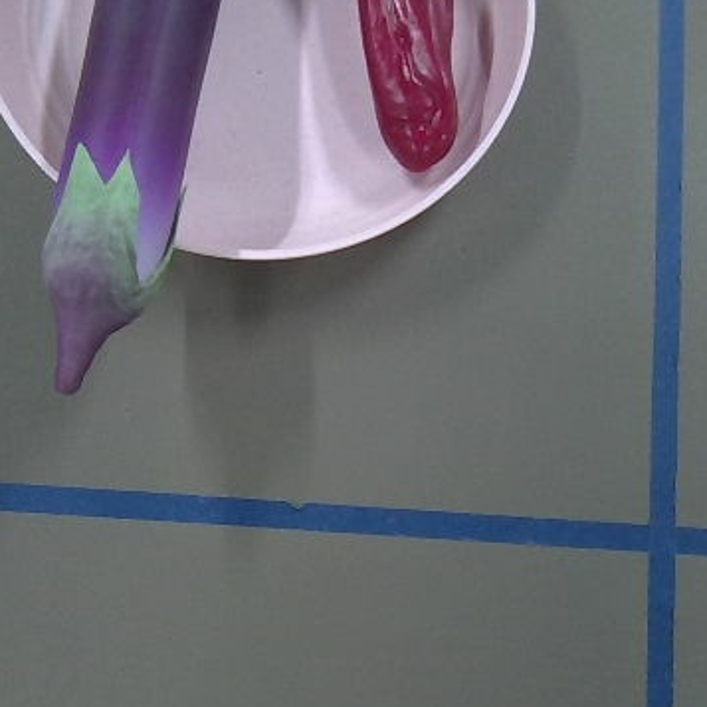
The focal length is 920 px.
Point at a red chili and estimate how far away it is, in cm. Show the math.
Pixel: (406, 8)
Edges: (370, 73), (451, 71)
Size in pixels = √((451 - 370)² + (73 - 71)²) = 81 px
Physical size ≈ 2.9 cm
Distance = focal length × physical size / size in pixels = 920 × 2.9 / 81 = 32.9 cm
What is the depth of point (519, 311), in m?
0.34
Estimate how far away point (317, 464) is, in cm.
33.3
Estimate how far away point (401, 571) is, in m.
0.33
